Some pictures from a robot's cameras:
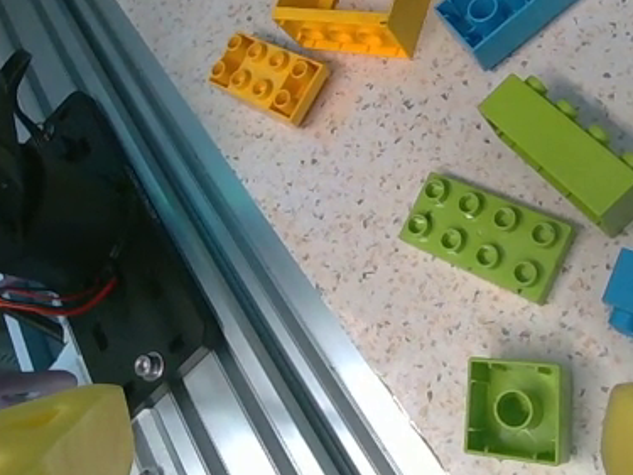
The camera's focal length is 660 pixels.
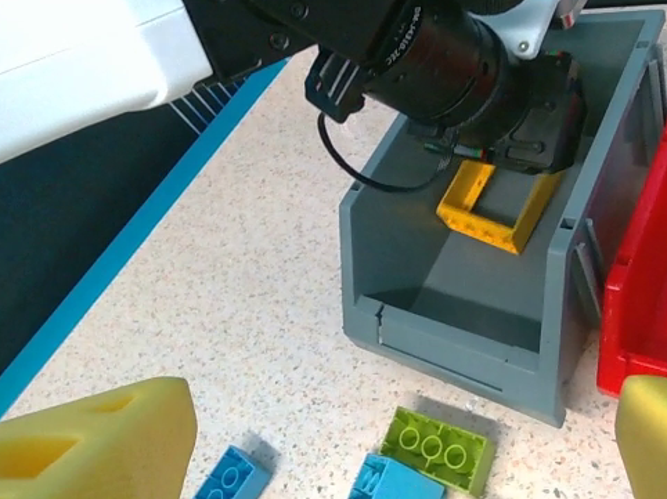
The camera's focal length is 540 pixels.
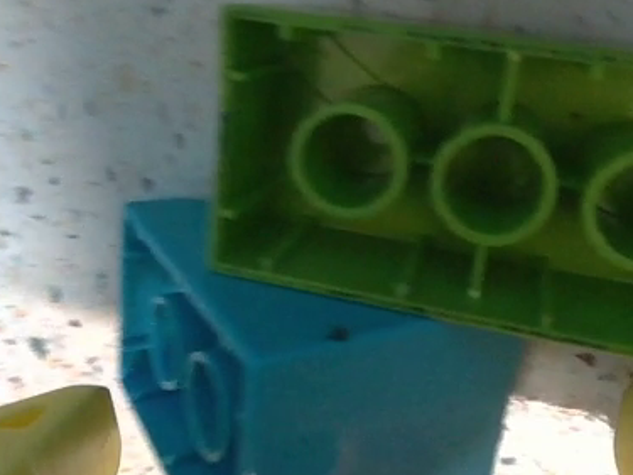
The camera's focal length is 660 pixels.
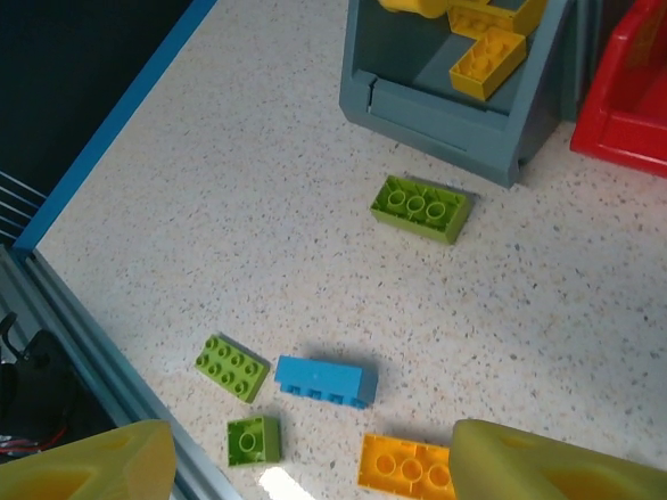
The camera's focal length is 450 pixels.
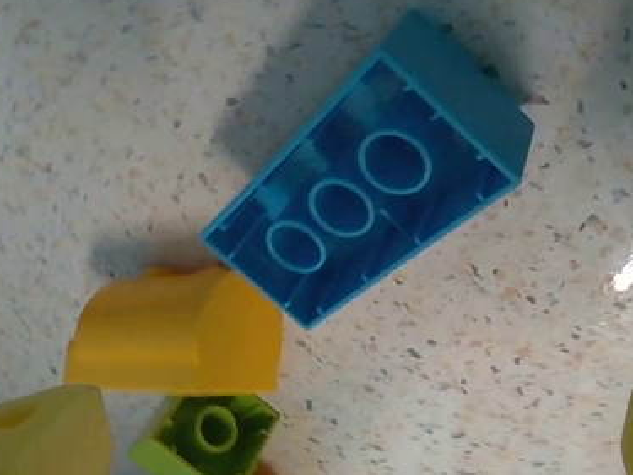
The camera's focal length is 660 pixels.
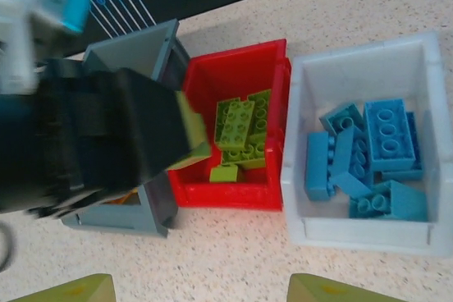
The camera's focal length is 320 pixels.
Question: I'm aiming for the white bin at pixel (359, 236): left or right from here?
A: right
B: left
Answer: A: right

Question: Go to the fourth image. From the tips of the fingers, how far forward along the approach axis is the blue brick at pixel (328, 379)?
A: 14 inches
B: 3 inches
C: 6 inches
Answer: C: 6 inches

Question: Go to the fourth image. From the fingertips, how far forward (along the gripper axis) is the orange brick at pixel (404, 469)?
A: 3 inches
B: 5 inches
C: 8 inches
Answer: B: 5 inches

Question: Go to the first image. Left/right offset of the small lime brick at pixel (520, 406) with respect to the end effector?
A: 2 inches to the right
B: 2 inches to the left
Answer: A: 2 inches to the right

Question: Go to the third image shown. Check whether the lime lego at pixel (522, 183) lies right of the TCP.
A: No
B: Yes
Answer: B: Yes

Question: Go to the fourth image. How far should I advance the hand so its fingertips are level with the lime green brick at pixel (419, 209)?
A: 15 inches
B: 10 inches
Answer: B: 10 inches

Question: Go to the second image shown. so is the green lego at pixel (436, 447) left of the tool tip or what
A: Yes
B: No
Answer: B: No

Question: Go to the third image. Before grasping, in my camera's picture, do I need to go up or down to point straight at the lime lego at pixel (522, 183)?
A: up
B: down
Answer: A: up

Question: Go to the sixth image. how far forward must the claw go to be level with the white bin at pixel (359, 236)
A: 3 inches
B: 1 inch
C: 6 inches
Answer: C: 6 inches

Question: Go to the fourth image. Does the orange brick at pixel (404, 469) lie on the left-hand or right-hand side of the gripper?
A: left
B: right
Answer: B: right

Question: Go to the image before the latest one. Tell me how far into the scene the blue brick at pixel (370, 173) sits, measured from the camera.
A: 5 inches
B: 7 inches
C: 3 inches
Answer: A: 5 inches

